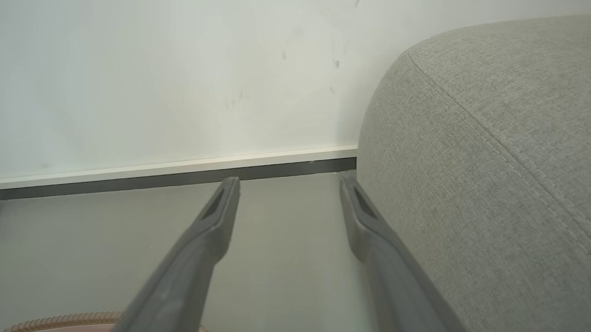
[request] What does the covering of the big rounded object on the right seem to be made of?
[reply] It seems to be made of woven fabric.
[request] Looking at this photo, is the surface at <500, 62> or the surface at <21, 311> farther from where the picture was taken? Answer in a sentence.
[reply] The surface at <21, 311> is further.
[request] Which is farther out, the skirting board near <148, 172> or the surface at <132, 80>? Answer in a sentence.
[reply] The more distant is the skirting board near <148, 172>.
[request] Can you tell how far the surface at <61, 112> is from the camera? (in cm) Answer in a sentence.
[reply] It's roughly 47.1 centimetres from the lens.
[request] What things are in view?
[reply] Pale wall, skirting board, grey floor, grey upholstered seat, gripper fingers, part of a pinkish-brown rim
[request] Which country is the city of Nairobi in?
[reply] Nairobi is in Kenya.
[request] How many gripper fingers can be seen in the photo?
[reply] There are two gripper fingers.
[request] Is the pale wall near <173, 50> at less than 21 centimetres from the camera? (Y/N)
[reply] N
